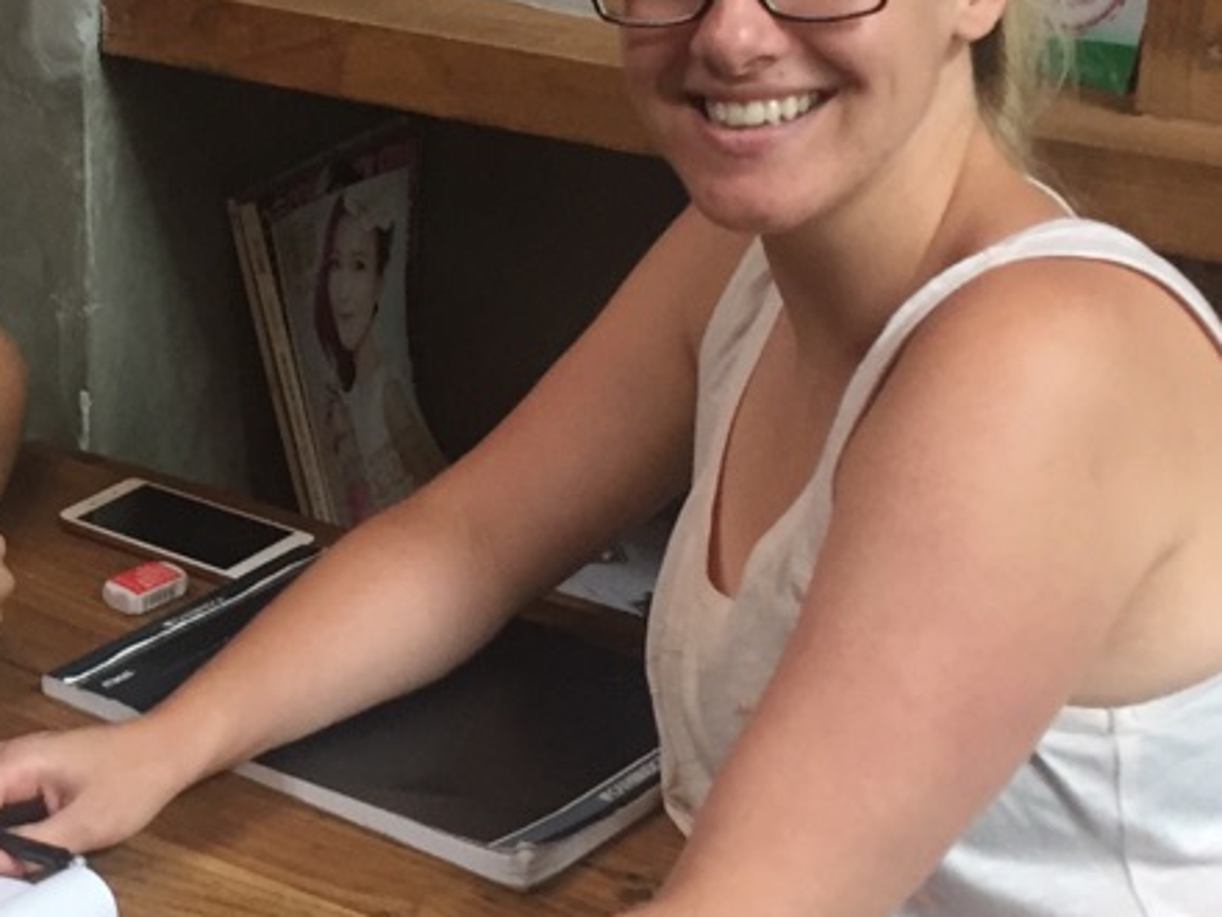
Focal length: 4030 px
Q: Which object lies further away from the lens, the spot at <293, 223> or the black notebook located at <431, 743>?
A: the spot at <293, 223>
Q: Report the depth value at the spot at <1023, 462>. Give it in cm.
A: 129.6 cm
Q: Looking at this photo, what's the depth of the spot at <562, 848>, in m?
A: 1.464 m
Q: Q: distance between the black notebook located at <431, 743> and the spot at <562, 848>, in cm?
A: 10.3 cm
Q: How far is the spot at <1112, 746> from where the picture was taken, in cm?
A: 133.8 cm
